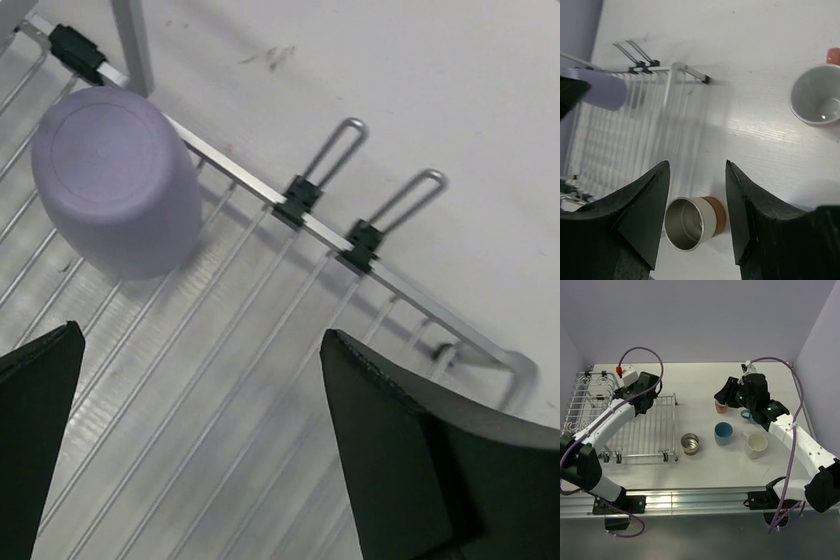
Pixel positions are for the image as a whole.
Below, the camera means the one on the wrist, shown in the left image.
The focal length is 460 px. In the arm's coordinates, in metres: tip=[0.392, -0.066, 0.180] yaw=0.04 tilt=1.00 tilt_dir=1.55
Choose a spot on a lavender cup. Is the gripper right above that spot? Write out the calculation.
Lavender cup: at (115, 181)
Going straight down, the gripper lands at: (186, 336)
Gap right in the picture ≈ -0.031 m
Gap up in the picture ≈ 0.055 m
Picture right, in the arm's axes = (cos(yaw), sin(yaw)) = (cos(0.04), sin(0.04)) = (0.999, 0.040)
Picture up, in the arm's axes = (-sin(yaw), cos(yaw)) = (-0.040, 0.999)
Move = gap right × picture right + gap up × picture up = -0.031 × (0.999, 0.040) + 0.055 × (-0.040, 0.999) = (-0.033, 0.054) m
New position = tip + move = (0.392, -0.066) + (-0.033, 0.054) = (0.359, -0.012) m
Distance to move = √((-0.033)² + 0.054²) = 0.063 m
Lined up (within 0.02 m)? 0.063 ≥ 0.02, so no
